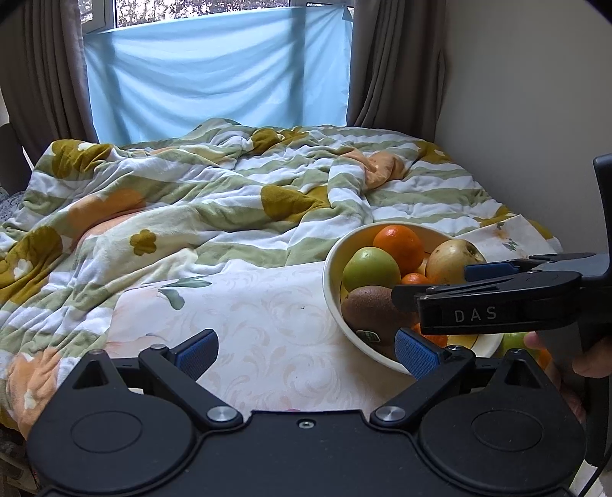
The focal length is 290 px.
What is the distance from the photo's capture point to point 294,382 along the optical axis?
0.228 metres

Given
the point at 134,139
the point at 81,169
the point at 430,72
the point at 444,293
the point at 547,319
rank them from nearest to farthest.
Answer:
the point at 547,319 < the point at 444,293 < the point at 81,169 < the point at 430,72 < the point at 134,139

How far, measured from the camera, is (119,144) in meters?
1.134

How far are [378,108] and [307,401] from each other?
1.365 m

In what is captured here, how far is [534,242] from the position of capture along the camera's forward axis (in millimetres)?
367

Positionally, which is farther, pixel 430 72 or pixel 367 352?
pixel 430 72

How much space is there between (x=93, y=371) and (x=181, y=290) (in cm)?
22.6

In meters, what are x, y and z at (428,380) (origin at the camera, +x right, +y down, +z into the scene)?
(0.037, 0.034, 0.076)

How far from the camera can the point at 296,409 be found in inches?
8.33

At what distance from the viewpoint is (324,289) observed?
257 millimetres

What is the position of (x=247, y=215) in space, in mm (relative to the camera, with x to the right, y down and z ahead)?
(-138, -120, 650)

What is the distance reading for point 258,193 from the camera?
0.663 meters

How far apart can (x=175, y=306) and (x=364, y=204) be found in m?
0.517

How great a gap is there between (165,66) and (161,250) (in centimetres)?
102.5

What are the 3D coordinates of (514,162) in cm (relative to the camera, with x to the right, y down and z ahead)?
(77.0, -38.9, 80.0)

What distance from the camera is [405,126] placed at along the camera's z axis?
1283mm

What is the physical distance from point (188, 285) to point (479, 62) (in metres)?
1.289

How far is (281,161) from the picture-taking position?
895mm

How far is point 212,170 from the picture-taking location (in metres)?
0.759

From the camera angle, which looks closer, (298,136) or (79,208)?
(79,208)

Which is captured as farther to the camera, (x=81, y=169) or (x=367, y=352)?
(x=81, y=169)

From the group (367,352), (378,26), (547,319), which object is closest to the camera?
(547,319)

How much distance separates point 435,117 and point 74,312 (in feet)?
5.192
